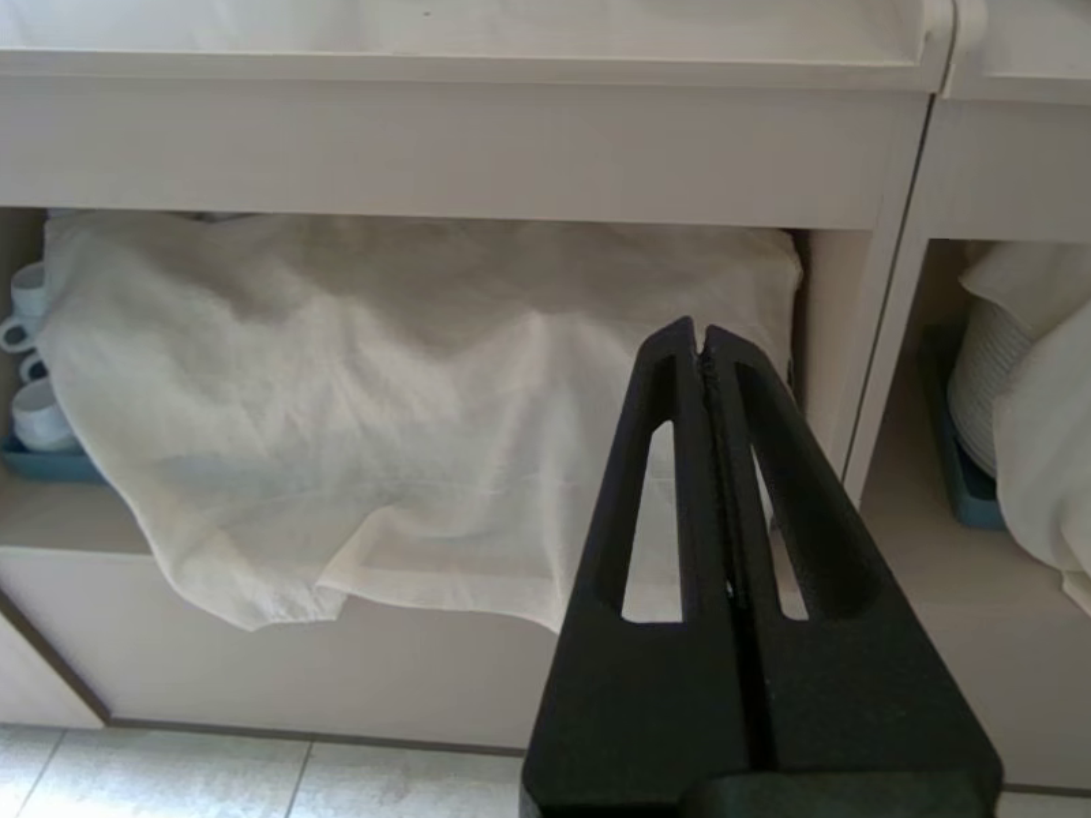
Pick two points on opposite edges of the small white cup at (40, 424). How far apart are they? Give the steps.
Actual span ≈ 6.9 cm
Edge pixels: (23, 387), (53, 451)
Span in pixels = sqrt((53 - 23)^2 + (451 - 387)^2) = 71 px
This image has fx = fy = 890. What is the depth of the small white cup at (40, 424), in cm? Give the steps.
Depth = focal length * actual span / span in pixels = 890 * 6.9 / 71 = 86.5 cm
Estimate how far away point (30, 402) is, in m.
0.856
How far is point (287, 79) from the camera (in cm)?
47.6
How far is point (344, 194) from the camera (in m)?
0.528
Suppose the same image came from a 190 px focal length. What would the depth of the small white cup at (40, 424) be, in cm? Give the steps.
Depth = focal length * actual span / span in pixels = 190 * 6.9 / 71 = 18.5 cm
